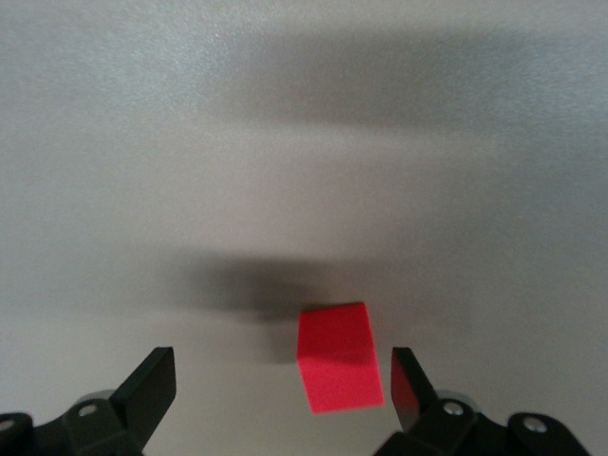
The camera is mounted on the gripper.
Where along the depth axis is the spot at <338, 203>, counting from the camera in millimeters?
Approx. 169 mm.
Looking at this photo, what's the depth of the spot at <235, 162> in millimeters?
Approx. 163 mm.
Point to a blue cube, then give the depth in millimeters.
I can't answer that: there isn't a blue cube in the photo.
red cube visible? Return a boolean.
True
